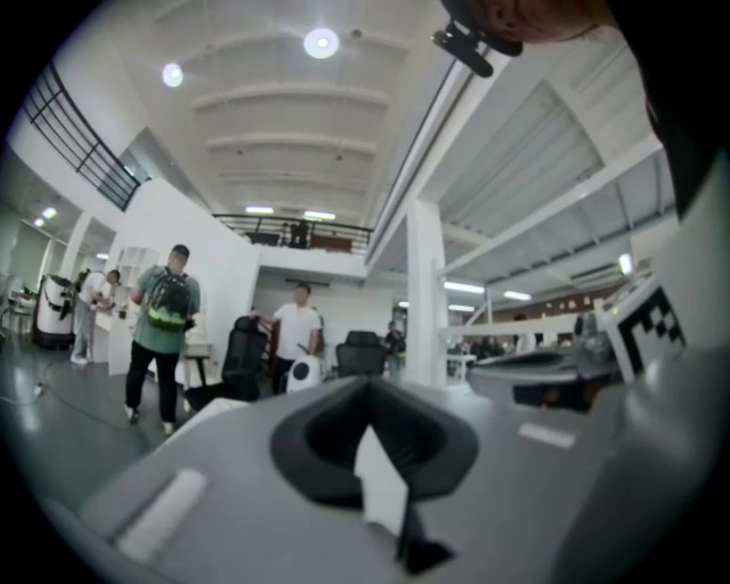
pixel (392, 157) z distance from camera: 3.19 metres
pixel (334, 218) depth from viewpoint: 6.05 metres
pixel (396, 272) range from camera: 3.78 metres
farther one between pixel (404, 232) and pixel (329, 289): pixel (329, 289)
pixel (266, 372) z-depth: 2.73 metres
